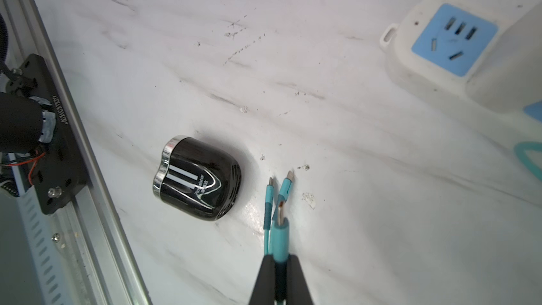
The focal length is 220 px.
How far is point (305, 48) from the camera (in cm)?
18.3
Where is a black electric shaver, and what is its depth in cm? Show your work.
Location: (197, 182)
Edge pixels: (159, 163), (237, 196)
Size in the image = √((237 − 159)² + (196 − 163)²) = 85 px
True size ≈ 6.7 cm
Distance = focal length × true size / size in the image = 220 × 6.7 / 85 = 17.3 cm
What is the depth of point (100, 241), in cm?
23.0
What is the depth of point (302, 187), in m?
0.173
